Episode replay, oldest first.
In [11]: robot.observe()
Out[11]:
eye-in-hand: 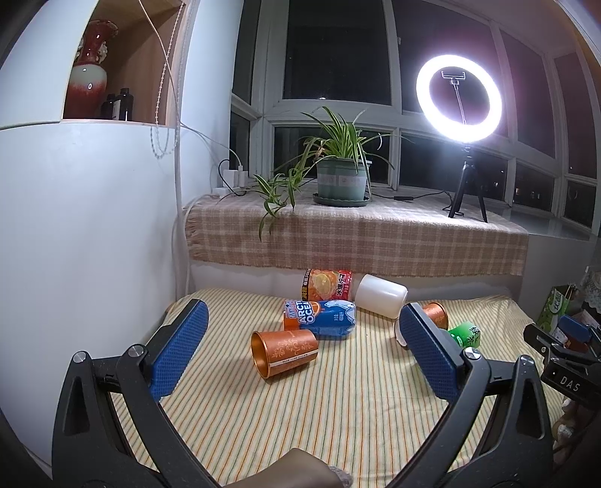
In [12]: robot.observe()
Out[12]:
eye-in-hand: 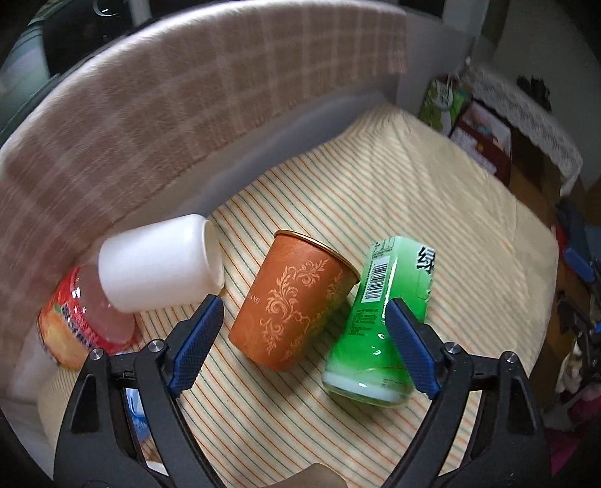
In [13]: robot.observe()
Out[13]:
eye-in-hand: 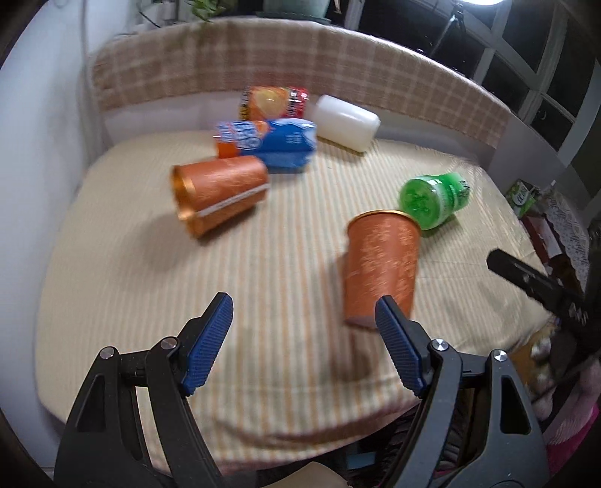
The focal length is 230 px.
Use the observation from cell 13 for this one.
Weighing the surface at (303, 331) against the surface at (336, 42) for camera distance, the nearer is the surface at (303, 331).
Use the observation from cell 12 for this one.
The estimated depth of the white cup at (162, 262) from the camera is 13.8 cm.
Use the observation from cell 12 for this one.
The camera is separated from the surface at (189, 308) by 18.5 cm.
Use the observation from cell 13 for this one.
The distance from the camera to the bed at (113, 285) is 16.5 cm.
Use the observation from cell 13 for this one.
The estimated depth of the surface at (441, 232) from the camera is 27.6 cm.
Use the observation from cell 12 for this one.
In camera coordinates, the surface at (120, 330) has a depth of 13.8 cm.
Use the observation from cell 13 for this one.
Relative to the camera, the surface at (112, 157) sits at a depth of 27.6 cm.
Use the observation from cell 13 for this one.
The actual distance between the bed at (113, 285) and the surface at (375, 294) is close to 23.4 cm.
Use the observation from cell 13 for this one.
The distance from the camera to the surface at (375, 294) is 15.3 cm.
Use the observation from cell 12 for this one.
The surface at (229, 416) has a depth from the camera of 14.1 cm.
